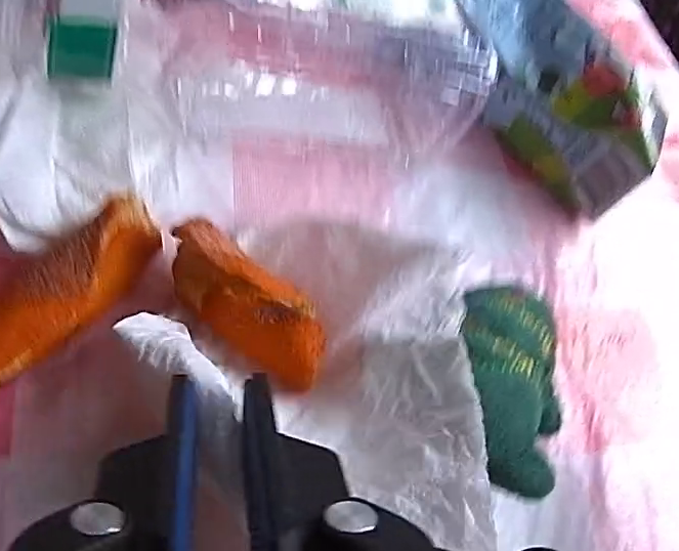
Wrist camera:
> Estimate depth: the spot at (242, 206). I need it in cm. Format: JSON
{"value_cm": 19}
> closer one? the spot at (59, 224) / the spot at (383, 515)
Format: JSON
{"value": "spot at (383, 515)"}
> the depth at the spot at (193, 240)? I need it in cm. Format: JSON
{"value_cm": 14}
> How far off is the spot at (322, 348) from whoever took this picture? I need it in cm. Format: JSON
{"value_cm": 15}
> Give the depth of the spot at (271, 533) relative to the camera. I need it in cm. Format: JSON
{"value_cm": 8}
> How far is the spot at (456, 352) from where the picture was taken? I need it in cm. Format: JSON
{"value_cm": 14}
